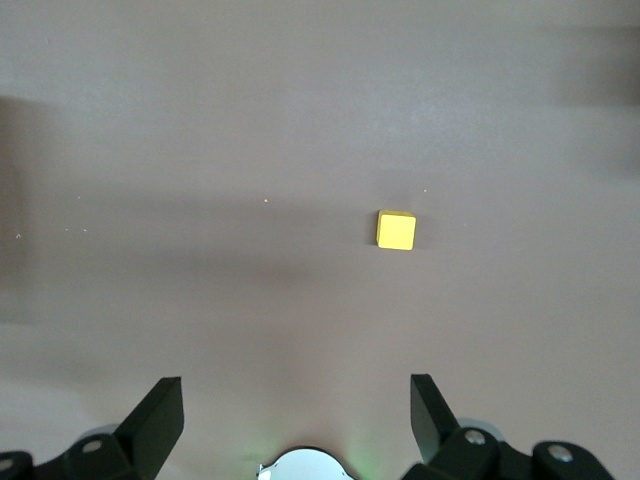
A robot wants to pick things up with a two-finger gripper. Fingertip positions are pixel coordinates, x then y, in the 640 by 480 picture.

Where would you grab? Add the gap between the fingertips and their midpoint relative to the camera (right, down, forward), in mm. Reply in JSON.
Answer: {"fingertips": [[371, 226], [417, 229]], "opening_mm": 70, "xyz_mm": [109, -20, 585]}

